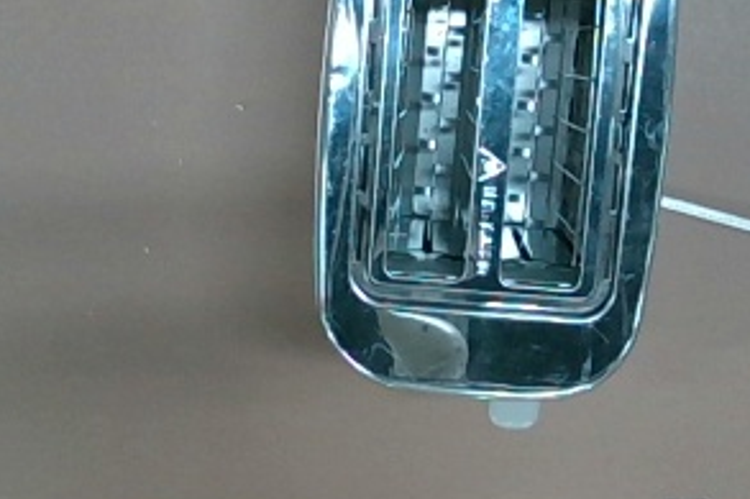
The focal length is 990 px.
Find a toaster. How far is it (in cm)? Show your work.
Pixel: (500, 147)
Endpoints: (322, 104), (666, 132)
Size in the image = √((666 − 322)² + (132 − 104)²) = 345 px
Real size ≈ 15.5 cm
Depth = focal length × real size / size in the image = 990 × 15.5 / 345 = 44.5 cm
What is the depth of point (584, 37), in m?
0.479
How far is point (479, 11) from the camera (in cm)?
46.6
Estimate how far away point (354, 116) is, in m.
0.444
